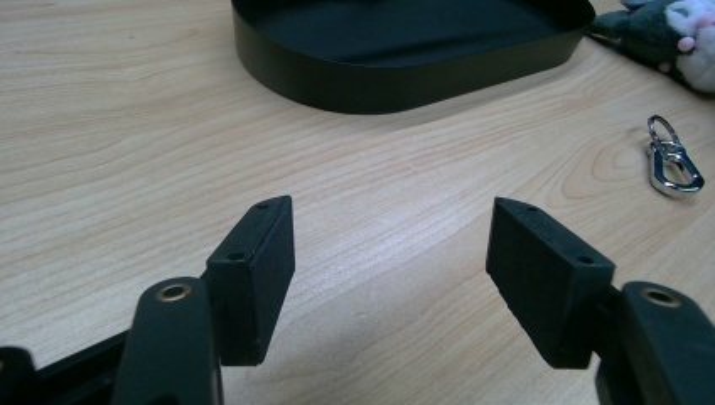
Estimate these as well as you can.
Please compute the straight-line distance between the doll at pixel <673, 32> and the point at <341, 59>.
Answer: Approximately 26.0 cm.
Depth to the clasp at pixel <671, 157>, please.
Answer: I'd say 21.4 cm.
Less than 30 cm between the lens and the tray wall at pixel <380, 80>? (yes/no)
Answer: Yes.
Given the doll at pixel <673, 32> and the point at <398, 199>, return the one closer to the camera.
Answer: I'd say the point at <398, 199>.
